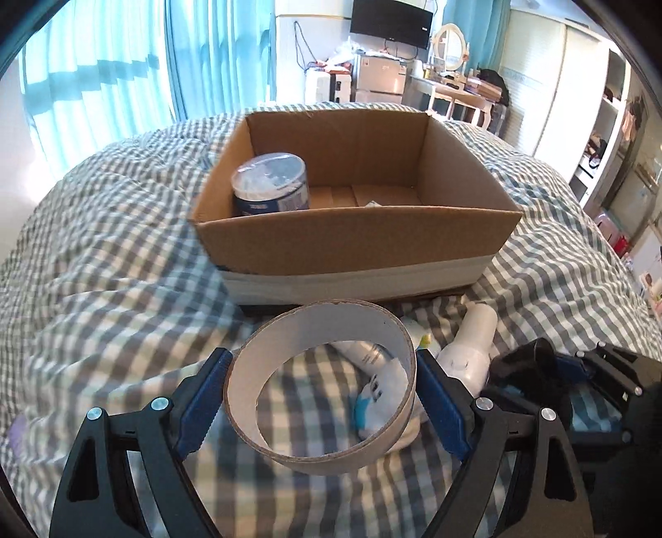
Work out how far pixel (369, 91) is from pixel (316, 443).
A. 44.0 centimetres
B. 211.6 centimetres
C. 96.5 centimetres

B

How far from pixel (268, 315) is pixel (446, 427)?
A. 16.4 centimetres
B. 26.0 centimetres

A

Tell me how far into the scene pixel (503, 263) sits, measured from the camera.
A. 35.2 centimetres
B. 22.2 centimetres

B

